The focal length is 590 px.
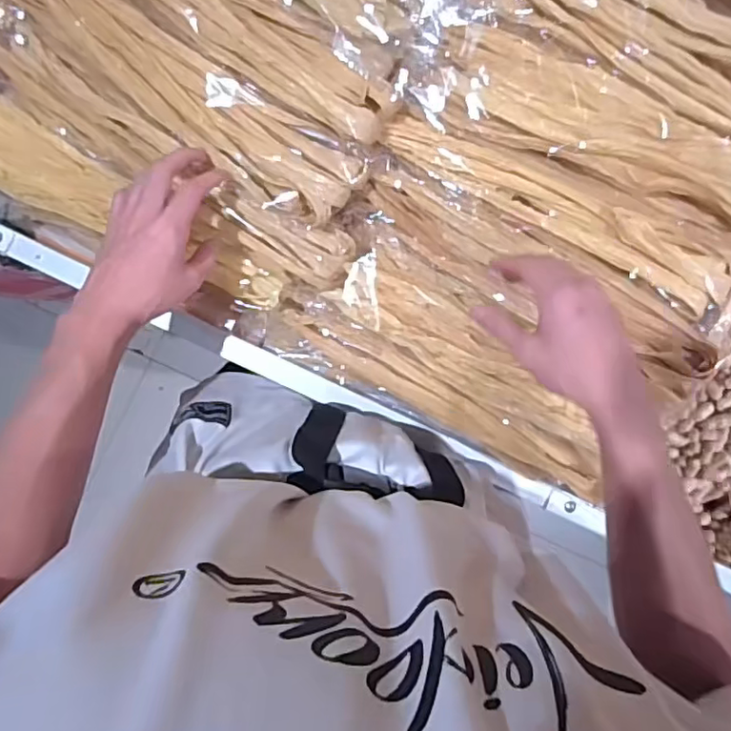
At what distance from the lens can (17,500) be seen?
1.375ft

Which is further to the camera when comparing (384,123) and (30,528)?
(384,123)

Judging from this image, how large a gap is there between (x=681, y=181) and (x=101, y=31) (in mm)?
531

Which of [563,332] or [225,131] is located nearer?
[563,332]

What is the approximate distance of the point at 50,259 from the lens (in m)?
0.653

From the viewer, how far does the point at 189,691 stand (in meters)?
0.201

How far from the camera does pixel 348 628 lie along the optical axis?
0.842 feet

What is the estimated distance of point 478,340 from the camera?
532mm

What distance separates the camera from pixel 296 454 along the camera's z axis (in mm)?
469

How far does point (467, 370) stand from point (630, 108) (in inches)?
10.83

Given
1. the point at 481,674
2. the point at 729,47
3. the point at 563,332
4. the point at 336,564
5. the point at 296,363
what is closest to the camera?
the point at 481,674

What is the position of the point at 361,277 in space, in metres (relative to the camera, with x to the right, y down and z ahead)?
(-0.002, -0.084, 0.549)

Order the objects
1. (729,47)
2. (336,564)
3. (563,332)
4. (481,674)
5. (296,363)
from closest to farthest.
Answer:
(481,674) < (336,564) < (563,332) < (729,47) < (296,363)

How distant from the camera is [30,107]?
591 mm

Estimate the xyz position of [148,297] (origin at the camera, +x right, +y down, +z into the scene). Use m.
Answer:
(-0.169, -0.056, 0.475)

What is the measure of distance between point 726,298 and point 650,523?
25.1cm

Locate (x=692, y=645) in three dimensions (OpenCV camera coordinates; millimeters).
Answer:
(226, 191, 399)

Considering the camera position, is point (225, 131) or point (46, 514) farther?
point (225, 131)

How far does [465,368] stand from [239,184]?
0.273m

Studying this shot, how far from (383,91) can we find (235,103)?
0.448 feet

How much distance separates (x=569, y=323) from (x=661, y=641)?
0.774 ft

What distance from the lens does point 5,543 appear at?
0.405 m

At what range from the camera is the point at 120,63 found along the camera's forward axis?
1.750 feet
